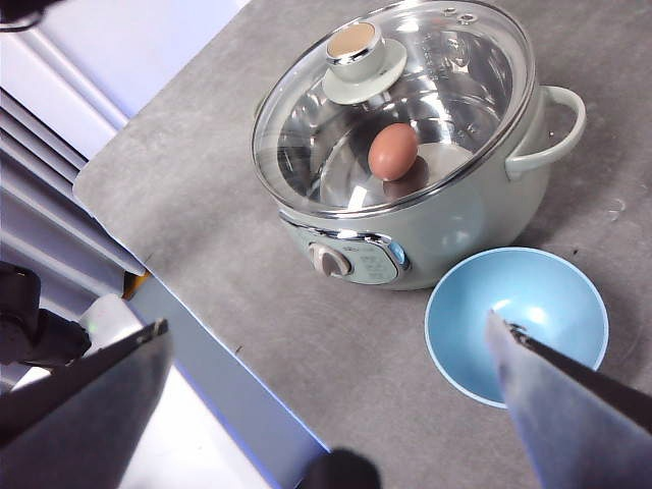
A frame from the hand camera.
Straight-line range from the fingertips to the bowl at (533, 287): 27.4 centimeters.
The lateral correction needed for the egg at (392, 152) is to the right.
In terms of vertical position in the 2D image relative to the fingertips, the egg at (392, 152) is further up.
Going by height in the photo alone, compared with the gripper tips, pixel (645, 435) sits lower.
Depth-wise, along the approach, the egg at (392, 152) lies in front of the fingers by 29.9 centimeters.
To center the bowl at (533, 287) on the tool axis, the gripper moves 15.6 centimeters right and 9.0 centimeters down.
